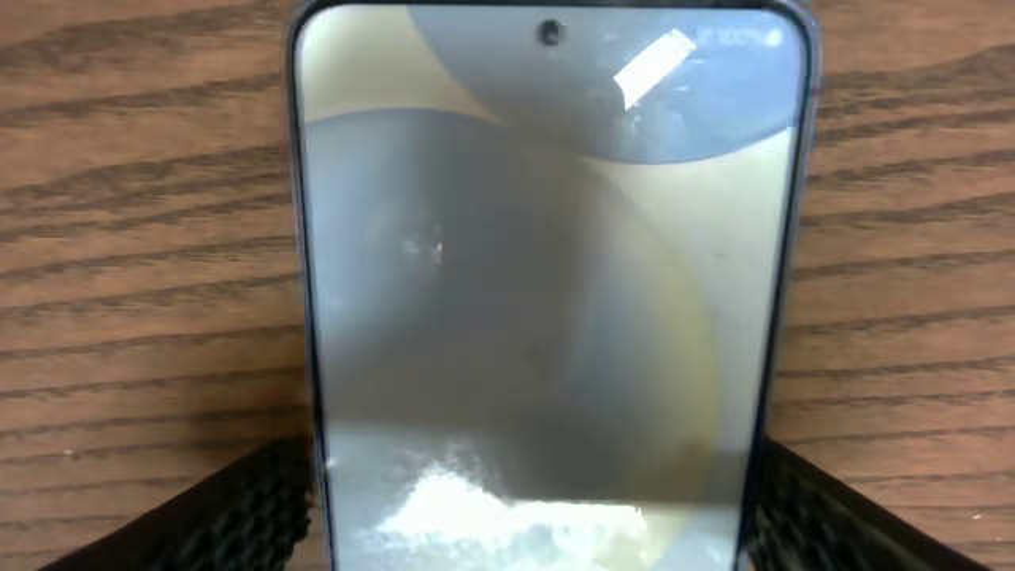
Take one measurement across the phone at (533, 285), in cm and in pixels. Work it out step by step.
Physical size ~ 7.4 cm
Edges: (306, 285), (785, 285)
Size in pixels = 785 - 306 = 479 px
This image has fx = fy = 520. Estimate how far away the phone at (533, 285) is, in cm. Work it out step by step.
Distance from the camera = focal length * physical size / size in pixels = 520 * 7.4 / 479 = 8.0 cm
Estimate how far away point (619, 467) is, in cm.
8.5
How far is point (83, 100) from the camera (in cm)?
8.2
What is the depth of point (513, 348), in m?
0.081
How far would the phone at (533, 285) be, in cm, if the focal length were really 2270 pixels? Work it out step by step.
Distance from the camera = focal length * physical size / size in pixels = 2270 * 7.4 / 479 = 35.1 cm
